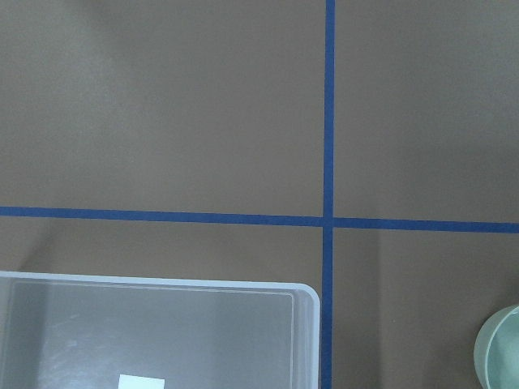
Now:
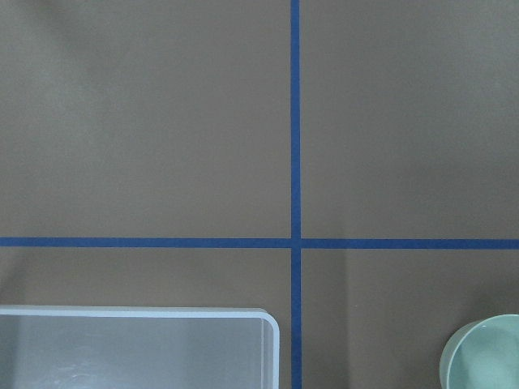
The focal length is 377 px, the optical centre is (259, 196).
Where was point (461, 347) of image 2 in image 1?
[497, 332]
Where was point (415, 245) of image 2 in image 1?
[450, 227]
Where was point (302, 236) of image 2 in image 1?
[335, 215]
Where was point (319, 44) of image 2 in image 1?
[355, 24]
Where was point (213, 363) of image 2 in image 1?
[241, 339]
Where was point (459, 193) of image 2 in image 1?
[496, 176]
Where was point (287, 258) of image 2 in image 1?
[319, 236]
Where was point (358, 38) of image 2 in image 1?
[395, 18]
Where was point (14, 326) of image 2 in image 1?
[40, 295]
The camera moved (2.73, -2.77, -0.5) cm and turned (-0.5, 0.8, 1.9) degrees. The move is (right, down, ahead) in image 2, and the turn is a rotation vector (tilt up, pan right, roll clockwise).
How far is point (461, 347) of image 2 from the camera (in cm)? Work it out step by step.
In image 1: (497, 332)
Lens distortion: small
With the camera's turn undone = (497, 332) rotated by (0.5, -0.8, -1.9) degrees = (493, 319)
Parallax in x = 493 − 461 = 32 px
Pixels from centre = 493 − 259 = 234 px
Depth = (focal length × move right − pixels from centre × move ahead) / parallax = (377 × 2.73 − 234 × (-0.5)) / 32 = (1029.21 − (-117)) / 32 = 1146.21 / 32 = 35.8 cm
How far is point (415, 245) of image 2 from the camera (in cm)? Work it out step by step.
In image 1: (450, 227)
Lens distortion: small
With the camera's turn undone = (450, 227) rotated by (0.5, -0.8, -1.9) degrees = (444, 217)
Parallax in x = 444 − 415 = 29 px
Pixels from centre = 444 − 259 = 185 px
Depth = (focal length × move right − pixels from centre × move ahead) / parallax = (377 × 2.73 − 185 × (-0.5)) / 29 = (1029.21 − (-92.5)) / 29 = 1121.71 / 29 = 38.7 cm
